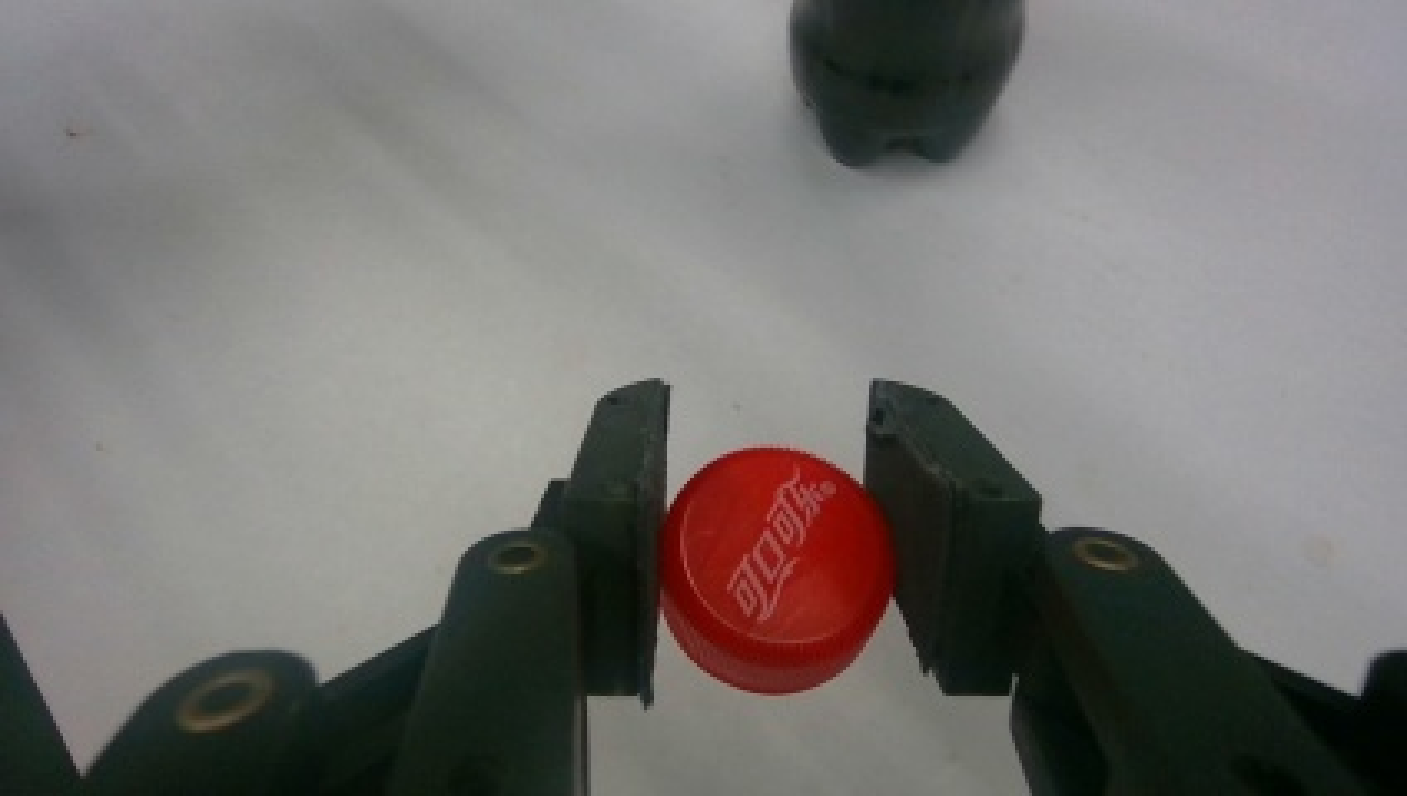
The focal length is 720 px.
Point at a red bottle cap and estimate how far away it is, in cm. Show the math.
Position in the image: (771, 565)
Endpoints: (718, 678), (826, 461)
Size in the image = √((826 − 718)² + (678 − 461)²) = 242 px
Physical size ≈ 2.9 cm
Depth = focal length × physical size ÷ size in the image = 720 × 2.9 ÷ 242 = 8.6 cm
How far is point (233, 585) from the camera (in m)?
0.174
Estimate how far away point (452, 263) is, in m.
0.209
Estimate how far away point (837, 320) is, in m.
0.189
